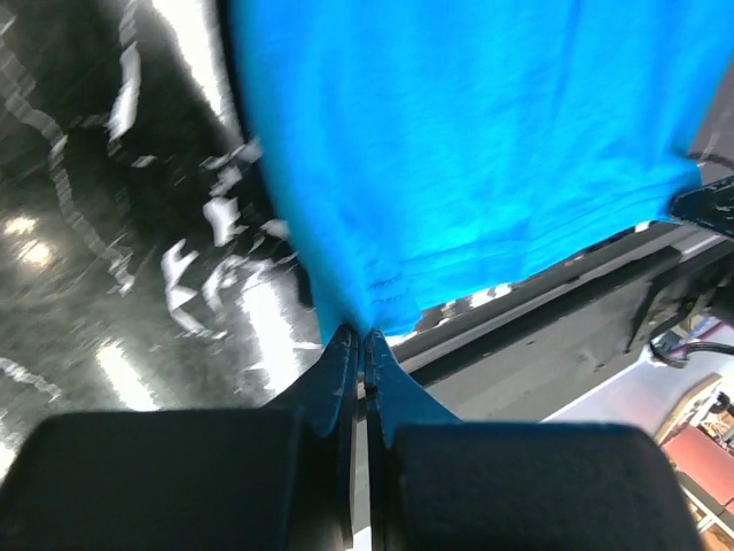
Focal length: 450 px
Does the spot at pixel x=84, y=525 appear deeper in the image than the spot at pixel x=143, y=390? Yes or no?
No
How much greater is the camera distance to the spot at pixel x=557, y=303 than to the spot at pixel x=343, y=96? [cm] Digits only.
14.8
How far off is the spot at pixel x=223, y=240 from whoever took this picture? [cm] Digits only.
13.1
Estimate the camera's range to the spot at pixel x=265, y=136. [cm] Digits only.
11.8
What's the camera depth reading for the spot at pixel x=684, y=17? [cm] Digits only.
16.8
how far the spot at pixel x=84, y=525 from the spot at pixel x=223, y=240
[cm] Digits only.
10.9
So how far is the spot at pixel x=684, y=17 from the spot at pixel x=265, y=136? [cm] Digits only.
16.7
